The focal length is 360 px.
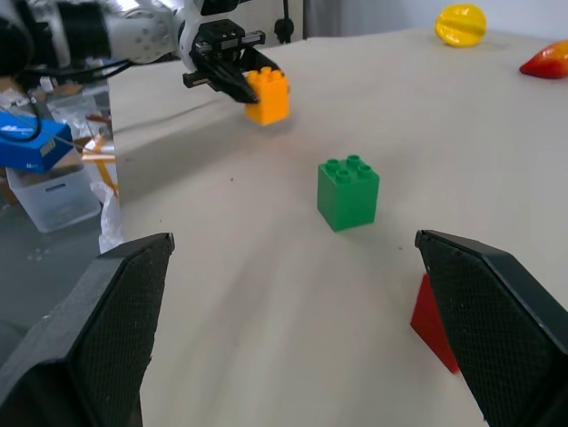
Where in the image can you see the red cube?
[435, 321]

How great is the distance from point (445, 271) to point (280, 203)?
0.190 m

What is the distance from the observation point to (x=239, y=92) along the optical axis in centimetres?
35.1

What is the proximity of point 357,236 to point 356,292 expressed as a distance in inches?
1.96

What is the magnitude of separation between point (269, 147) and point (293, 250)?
0.484 ft

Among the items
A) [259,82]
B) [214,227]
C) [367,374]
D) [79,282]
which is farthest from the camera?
[259,82]

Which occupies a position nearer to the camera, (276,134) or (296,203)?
(296,203)

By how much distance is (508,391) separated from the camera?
2.61 inches

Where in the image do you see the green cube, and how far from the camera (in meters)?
(347, 193), 0.231 meters

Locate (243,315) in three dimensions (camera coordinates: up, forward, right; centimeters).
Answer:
(-5.4, 19.1, -2.1)

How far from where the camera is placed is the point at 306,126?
1.253ft

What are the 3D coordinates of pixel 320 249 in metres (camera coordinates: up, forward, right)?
(-0.023, 0.230, 0.024)

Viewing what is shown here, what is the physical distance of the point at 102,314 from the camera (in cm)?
6.2

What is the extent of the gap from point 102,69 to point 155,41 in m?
0.062

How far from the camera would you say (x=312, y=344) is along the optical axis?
0.573 ft

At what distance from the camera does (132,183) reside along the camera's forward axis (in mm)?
311

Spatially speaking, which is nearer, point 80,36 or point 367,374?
point 367,374

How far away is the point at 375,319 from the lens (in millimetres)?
184

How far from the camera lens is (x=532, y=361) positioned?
61mm
